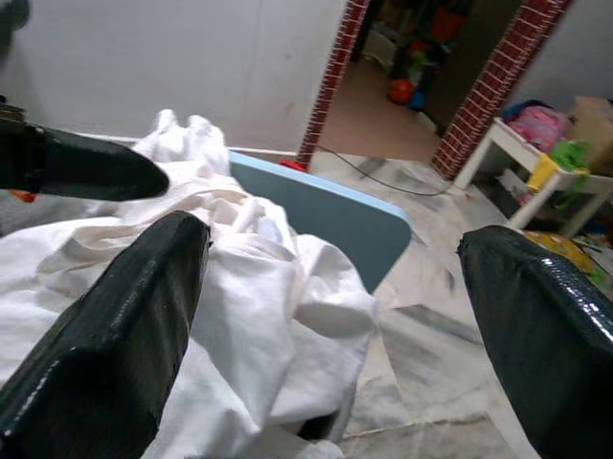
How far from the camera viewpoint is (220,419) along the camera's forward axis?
8.37 inches

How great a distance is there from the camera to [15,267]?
0.821 ft

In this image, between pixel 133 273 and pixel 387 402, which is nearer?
pixel 133 273

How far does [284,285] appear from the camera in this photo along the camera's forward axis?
0.272m

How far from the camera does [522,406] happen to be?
0.256ft

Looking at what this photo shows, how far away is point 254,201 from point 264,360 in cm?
16.2

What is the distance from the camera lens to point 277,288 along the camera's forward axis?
10.49 inches

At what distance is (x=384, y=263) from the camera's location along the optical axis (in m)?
0.524

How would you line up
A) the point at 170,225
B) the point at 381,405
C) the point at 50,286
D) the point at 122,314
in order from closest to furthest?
1. the point at 122,314
2. the point at 170,225
3. the point at 50,286
4. the point at 381,405

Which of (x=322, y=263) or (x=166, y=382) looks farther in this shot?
(x=322, y=263)

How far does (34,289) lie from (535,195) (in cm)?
171.0

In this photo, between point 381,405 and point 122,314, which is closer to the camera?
point 122,314

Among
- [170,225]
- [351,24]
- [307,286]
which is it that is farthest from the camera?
[351,24]

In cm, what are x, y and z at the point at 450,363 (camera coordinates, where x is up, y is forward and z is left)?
(-38.6, 109.1, -41.1)

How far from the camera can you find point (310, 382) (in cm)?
25.1

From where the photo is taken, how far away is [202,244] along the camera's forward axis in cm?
9.6

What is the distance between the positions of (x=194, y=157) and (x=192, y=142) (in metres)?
0.026

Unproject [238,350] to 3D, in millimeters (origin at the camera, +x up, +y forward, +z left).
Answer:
(-75, 235, 40)

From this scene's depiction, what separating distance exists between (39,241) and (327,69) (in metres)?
1.252

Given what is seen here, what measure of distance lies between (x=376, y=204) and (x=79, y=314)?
1.471 feet

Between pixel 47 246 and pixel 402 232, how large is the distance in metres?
0.379

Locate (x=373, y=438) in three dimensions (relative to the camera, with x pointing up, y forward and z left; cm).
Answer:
(-48.4, 88.6, -15.6)

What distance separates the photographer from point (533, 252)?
7.7cm
